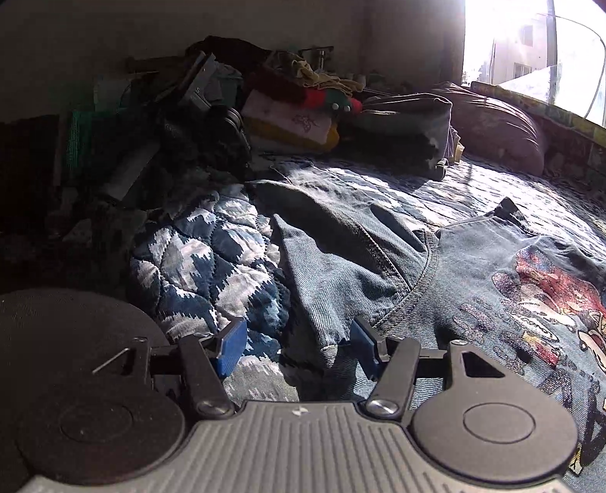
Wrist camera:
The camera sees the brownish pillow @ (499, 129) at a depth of 94 cm.
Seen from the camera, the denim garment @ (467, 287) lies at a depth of 18 cm.
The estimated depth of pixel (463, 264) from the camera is 21 cm.
